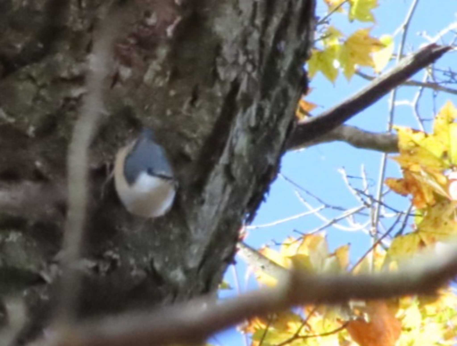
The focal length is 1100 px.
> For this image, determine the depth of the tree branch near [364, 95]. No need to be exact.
1.6 m
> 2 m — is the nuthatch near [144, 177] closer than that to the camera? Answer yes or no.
Yes
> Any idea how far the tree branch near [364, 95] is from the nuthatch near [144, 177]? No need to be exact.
0.4 m
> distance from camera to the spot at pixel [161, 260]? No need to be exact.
1.3 m
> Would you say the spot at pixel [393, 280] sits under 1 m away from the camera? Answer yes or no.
Yes
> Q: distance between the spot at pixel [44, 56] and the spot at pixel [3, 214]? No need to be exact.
0.2 m
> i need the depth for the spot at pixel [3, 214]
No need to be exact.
1.2 m
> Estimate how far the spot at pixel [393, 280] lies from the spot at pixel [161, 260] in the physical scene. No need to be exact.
0.6 m
